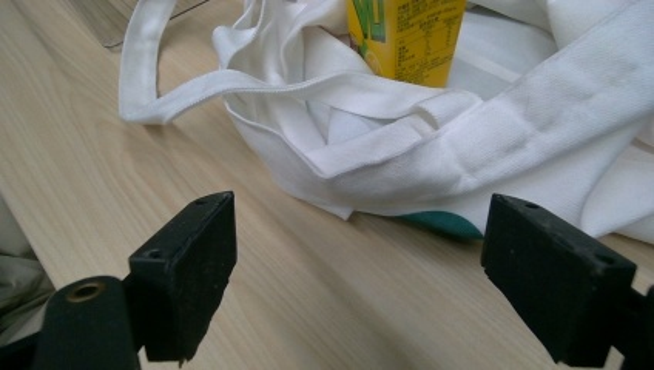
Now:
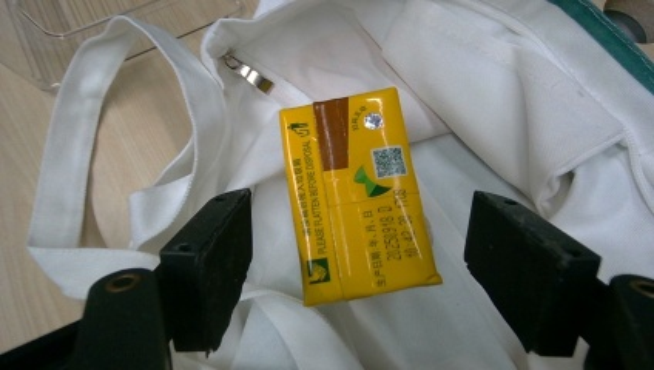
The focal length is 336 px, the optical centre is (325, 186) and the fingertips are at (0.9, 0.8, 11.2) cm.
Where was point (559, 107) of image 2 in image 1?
out of view
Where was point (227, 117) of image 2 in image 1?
out of view
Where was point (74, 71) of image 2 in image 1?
[137, 17]
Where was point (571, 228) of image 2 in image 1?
out of view
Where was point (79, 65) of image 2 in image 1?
[140, 12]
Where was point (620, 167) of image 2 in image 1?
out of view
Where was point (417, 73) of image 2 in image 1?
out of view
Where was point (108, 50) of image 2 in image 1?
[162, 0]
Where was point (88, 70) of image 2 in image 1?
[147, 16]
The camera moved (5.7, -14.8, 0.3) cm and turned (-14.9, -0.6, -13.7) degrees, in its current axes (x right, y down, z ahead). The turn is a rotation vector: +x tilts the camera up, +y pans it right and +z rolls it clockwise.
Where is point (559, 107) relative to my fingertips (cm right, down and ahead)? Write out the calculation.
In image 1: out of view, so can't triangulate
Estimated depth ≈ 16.6 cm
Right of the camera ≈ 11.7 cm
Down from the camera ≈ -4.0 cm
From the fingertips = (right, down, depth) - fingertips = (11.7, -4.0, 16.6) - (0.9, 0.8, 11.2) = (10.8, -4.8, 5.4) cm
Would the fingertips close on that exact spot? no
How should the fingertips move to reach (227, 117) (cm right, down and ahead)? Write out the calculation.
In image 1: out of view, so can't triangulate
Estimated depth ≈ 17.8 cm
Right of the camera = (x - centre x) · depth / focal length = (227 - 325) · 17.8 / 336 = -5.2 cm
Down from the camera = (y - centre y) · depth / focal length = (117 - 186) · 17.8 / 336 = -3.7 cm
From the fingertips = (right, down, depth) - fingertips = (-5.2, -3.7, 17.8) - (0.9, 0.8, 11.2) = (-6.1, -4.5, 6.6) cm
Would the fingertips close on that exact spot? no
